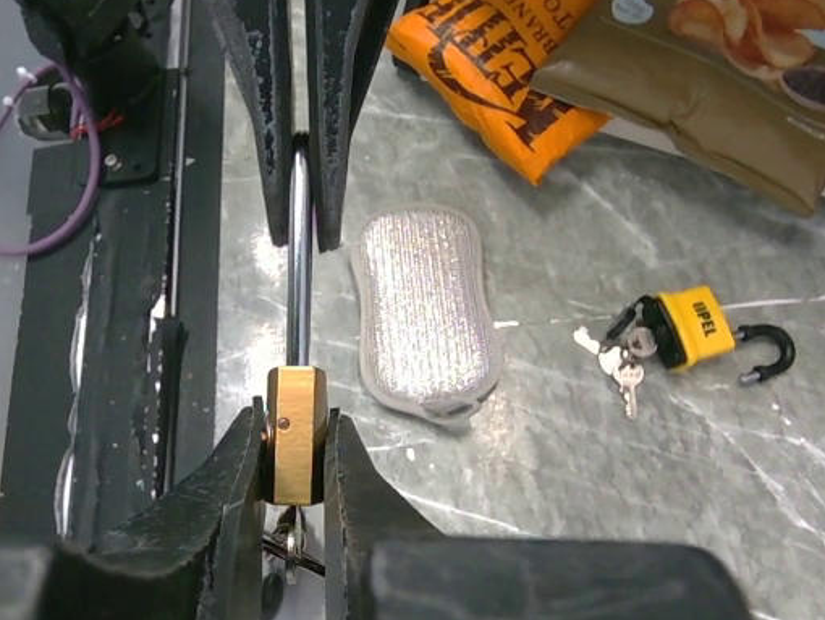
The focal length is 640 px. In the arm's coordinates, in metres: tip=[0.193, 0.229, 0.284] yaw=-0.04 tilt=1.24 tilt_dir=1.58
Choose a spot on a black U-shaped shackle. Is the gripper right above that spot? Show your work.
Black U-shaped shackle: at (767, 332)
Spot straight below the gripper: (298, 428)
Offset right in the image ≈ 0.251 m
Offset up in the image ≈ 0.118 m
Image right, in the arm's axes = (cos(yaw), sin(yaw)) = (cos(-0.04), sin(-0.04)) = (0.999, -0.040)
Image up, in the arm's axes = (-sin(yaw), cos(yaw)) = (0.040, 0.999)
Move = offset right × image right + offset up × image up = 0.251 × (0.999, -0.040) + 0.118 × (0.040, 0.999) = (0.255, 0.108) m
Goal = tip + move = (0.193, 0.229) + (0.255, 0.108) = (0.448, 0.337) m
Distance to move = √(0.255² + 0.108²) = 0.277 m
Lined up (within 0.02 m)? 0.277 ≥ 0.02, so no
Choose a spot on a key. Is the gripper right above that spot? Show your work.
Key: at (626, 376)
Spot straight below the gripper: (298, 428)
Offset right in the image ≈ 0.165 m
Offset up in the image ≈ 0.096 m
Image right, in the arm's axes = (cos(yaw), sin(yaw)) = (cos(-0.04), sin(-0.04)) = (0.999, -0.040)
Image up, in the arm's axes = (-sin(yaw), cos(yaw)) = (0.040, 0.999)
Move = offset right × image right + offset up × image up = 0.165 × (0.999, -0.040) + 0.096 × (0.040, 0.999) = (0.169, 0.089) m
Goal = tip + move = (0.193, 0.229) + (0.169, 0.089) = (0.362, 0.318) m
Distance to move = √(0.169² + 0.089²) = 0.191 m
Lined up (within 0.02 m)? 0.191 ≥ 0.02, so no
